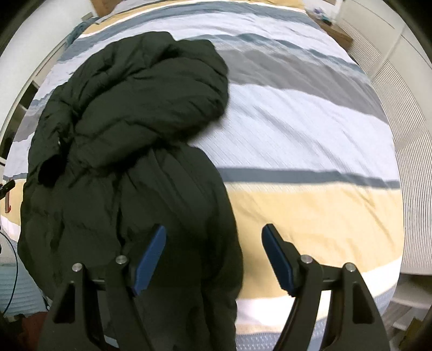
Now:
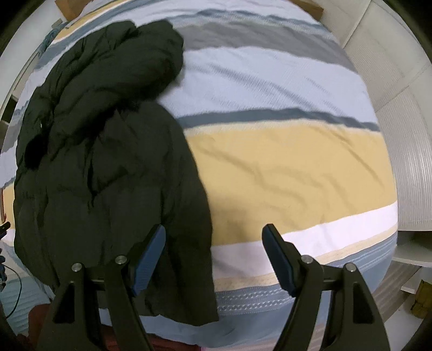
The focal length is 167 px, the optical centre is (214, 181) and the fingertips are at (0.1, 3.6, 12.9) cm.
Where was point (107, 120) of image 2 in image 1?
[139, 158]
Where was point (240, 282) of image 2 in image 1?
[255, 327]
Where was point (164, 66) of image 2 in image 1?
[211, 106]
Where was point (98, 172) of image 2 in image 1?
[128, 219]
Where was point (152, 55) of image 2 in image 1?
[198, 89]
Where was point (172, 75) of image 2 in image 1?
[216, 115]
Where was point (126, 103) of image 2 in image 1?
[163, 143]
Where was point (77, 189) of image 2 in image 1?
[102, 232]
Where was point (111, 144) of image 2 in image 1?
[144, 191]
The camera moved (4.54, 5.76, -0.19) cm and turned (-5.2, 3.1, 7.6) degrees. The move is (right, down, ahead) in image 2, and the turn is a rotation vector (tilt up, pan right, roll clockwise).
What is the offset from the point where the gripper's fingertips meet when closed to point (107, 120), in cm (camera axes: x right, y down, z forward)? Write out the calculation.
In image 1: (139, 158)
Lens distortion: too large to triangulate
Depth ≈ 20.2 cm
Right of the camera ≈ -16.3 cm
Down from the camera ≈ -9.3 cm
Offset = (right, down, depth) - fingertips = (-16.3, -9.3, 20.2) - (0.1, 3.6, 12.9) = (-16.4, -12.9, 7.3) cm
Between the fingers? no
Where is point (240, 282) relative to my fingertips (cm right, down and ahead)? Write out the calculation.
In image 1: (255, 327)
Lens distortion: too large to triangulate
Depth ≈ 19.8 cm
Right of the camera ≈ 3.5 cm
Down from the camera ≈ 13.8 cm
Offset = (right, down, depth) - fingertips = (3.5, 13.8, 19.8) - (0.1, 3.6, 12.9) = (3.4, 10.2, 6.9) cm
Between the fingers? no
